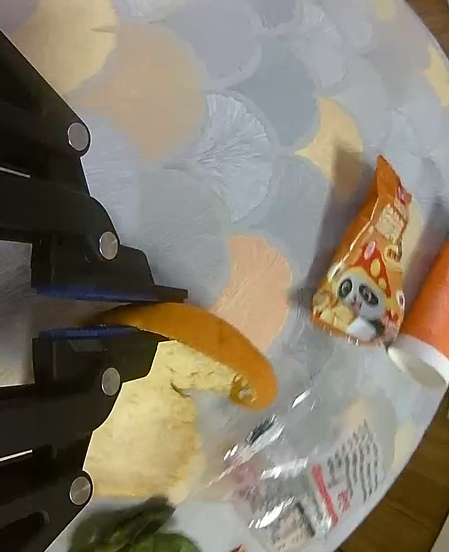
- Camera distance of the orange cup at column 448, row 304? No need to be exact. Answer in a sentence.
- The orange cup at column 448, row 304 sits about 0.20 m away.
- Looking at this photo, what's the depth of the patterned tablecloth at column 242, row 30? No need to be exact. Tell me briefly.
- 0.14 m or so.
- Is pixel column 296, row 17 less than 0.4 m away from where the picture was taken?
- Yes
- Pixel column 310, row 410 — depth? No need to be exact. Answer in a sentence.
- It's 0.20 m away.
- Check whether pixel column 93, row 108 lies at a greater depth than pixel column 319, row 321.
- No
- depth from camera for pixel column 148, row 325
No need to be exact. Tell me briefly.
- Approximately 0.11 m.
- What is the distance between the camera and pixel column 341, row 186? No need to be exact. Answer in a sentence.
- The depth is 0.18 m.
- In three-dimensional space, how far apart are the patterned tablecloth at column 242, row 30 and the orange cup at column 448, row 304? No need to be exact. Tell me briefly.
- Looks like 0.20 m.
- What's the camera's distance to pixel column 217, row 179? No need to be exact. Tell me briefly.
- 0.15 m, roughly.
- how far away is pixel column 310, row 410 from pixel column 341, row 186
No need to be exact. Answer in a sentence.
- The distance is about 0.13 m.
